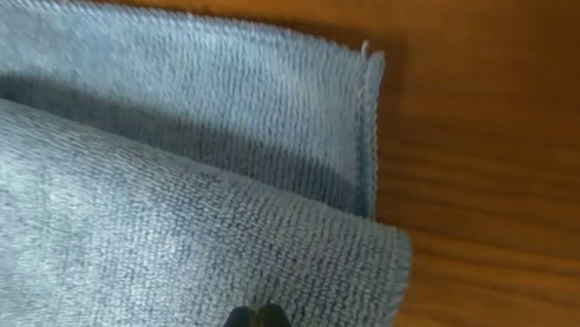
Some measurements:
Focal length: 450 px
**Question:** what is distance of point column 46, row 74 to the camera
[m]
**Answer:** 0.136 m

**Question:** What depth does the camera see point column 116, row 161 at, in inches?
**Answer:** 4.6 in

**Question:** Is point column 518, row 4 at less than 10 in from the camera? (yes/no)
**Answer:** yes

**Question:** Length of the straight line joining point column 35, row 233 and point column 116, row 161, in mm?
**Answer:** 31 mm

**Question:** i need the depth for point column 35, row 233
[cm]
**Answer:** 11.8 cm

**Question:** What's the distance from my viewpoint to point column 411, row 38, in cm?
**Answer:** 13.7 cm

